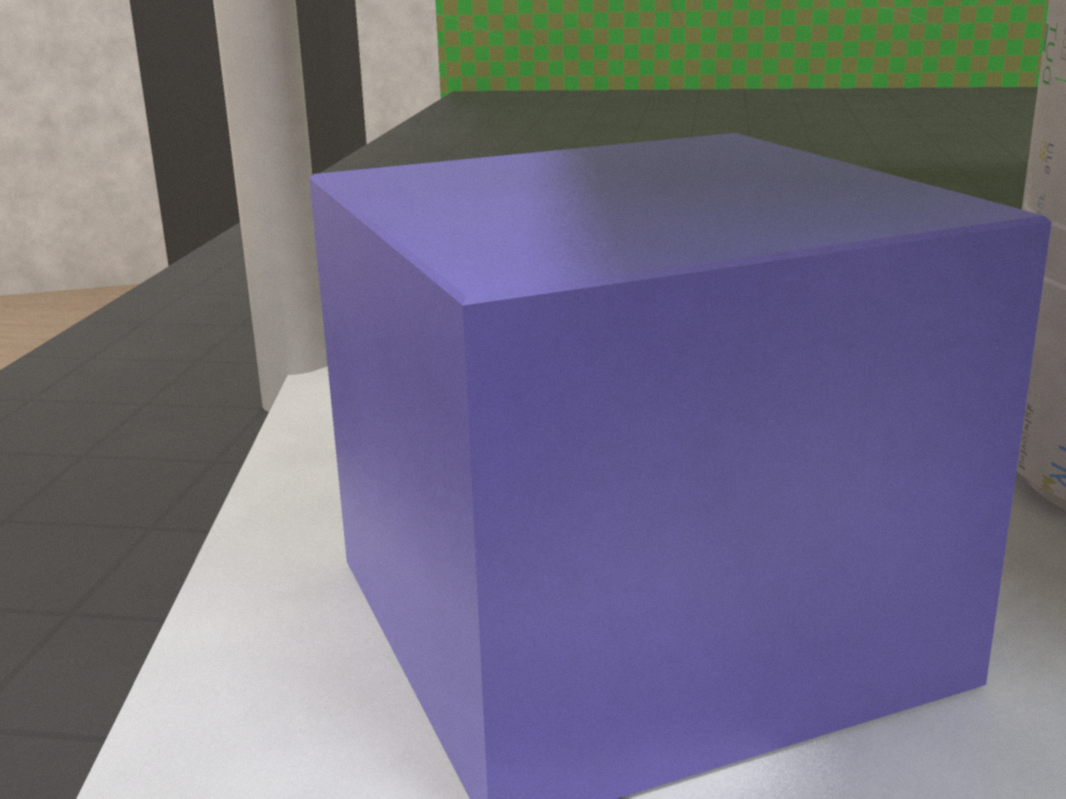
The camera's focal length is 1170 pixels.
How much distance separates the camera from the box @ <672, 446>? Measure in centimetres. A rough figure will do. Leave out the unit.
16
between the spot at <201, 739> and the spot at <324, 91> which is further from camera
spot at <324, 91>
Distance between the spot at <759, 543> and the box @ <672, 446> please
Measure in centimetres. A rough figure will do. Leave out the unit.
2
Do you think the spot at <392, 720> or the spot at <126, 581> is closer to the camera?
spot at <392, 720>
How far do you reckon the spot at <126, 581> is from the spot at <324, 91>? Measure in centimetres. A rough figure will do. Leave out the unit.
128
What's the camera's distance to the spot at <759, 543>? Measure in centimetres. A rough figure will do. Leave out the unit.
17
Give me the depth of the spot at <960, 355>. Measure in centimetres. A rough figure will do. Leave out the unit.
17
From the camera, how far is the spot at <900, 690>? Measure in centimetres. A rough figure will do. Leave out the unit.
19
